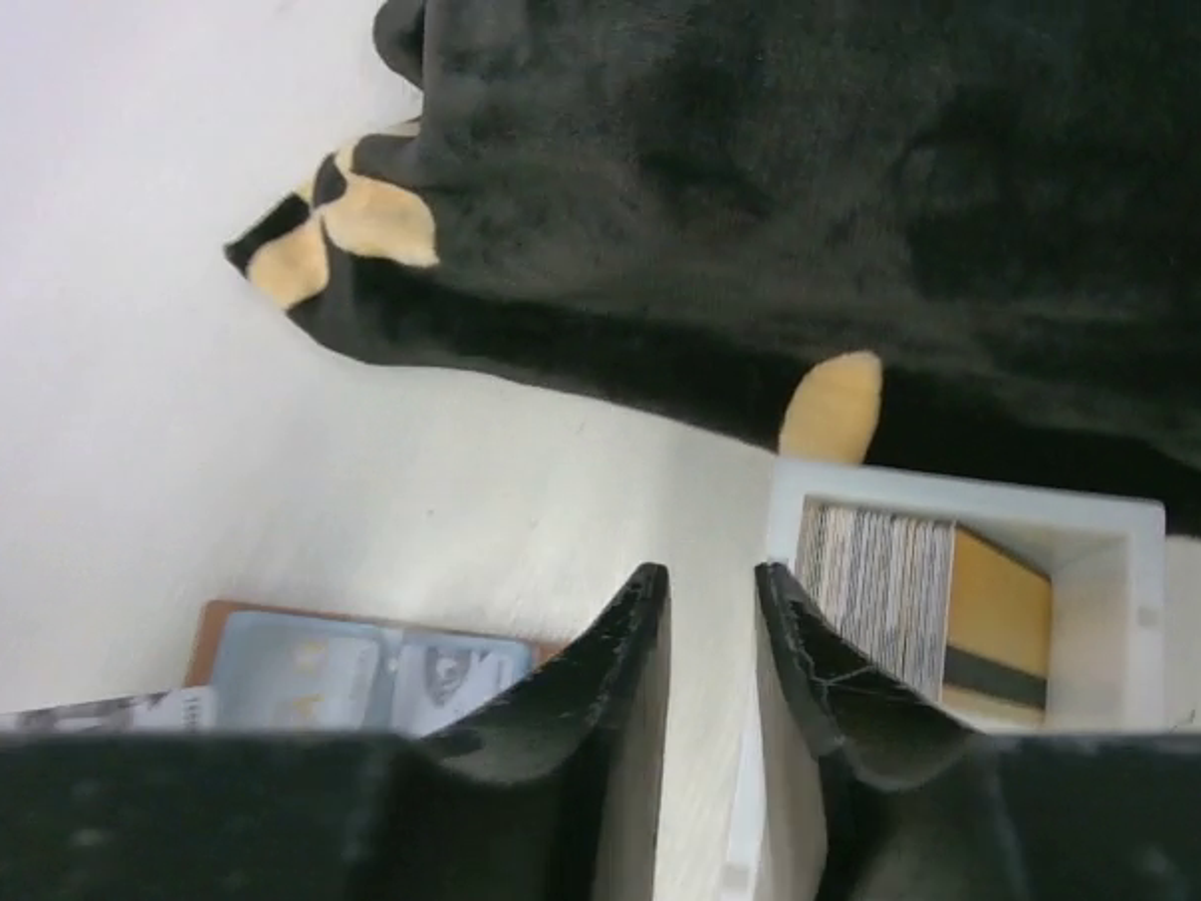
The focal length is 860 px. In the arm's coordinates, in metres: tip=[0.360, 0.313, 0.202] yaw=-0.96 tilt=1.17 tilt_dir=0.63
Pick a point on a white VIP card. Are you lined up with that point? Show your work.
White VIP card: pixel (180, 708)
Spot straight below the gripper: (740, 663)
Error right in the picture ≈ -0.154 m
Error up in the picture ≈ -0.019 m
Picture right, in the arm's axes = (cos(yaw), sin(yaw)) = (cos(-0.96), sin(-0.96)) = (0.574, -0.819)
Picture up, in the arm's axes = (-sin(yaw), cos(yaw)) = (0.819, 0.574)
Move = error right · picture right + error up · picture up = -0.154 · (0.574, -0.819) + (-0.019) · (0.819, 0.574) = (-0.104, 0.115) m
Target = tip + move = (0.360, 0.313) + (-0.104, 0.115) = (0.256, 0.428) m
Distance to move = √((-0.104)² + 0.115²) = 0.155 m
Lined up (within 0.02 m)? 0.155 ≥ 0.02, so no
